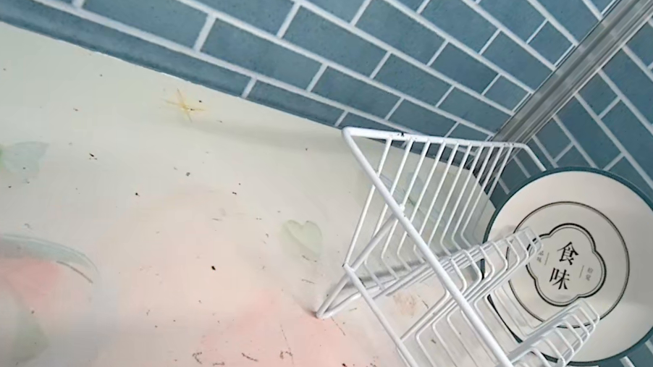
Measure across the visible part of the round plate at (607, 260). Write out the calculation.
Physical size ≈ 14.4 cm
Edges: (529, 314), (648, 200)
Apparent size = √((648 - 529)² + (314 - 200)²) = 165 px
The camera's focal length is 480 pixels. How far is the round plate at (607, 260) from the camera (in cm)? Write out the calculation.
Distance from the camera = focal length · physical size / apparent size = 480 · 14.4 / 165 = 41.9 cm
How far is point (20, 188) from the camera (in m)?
0.260
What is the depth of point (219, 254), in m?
0.320
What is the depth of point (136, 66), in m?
0.376
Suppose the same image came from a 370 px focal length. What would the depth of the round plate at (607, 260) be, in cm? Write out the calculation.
Distance from the camera = focal length · physical size / apparent size = 370 · 14.4 / 165 = 32.3 cm
